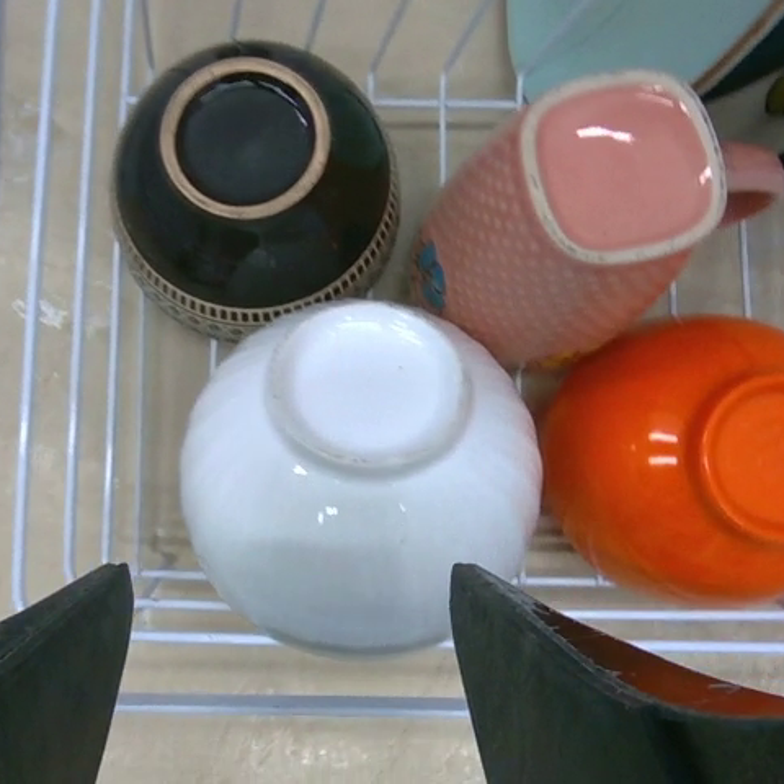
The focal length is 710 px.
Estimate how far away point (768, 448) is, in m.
0.21
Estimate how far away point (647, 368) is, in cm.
22.7
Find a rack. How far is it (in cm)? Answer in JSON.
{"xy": [129, 350], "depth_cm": 30.7}
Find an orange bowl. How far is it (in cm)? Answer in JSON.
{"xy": [711, 456], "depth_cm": 21.2}
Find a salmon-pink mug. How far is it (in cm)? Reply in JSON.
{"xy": [572, 216], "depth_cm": 17.3}
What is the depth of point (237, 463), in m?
0.19
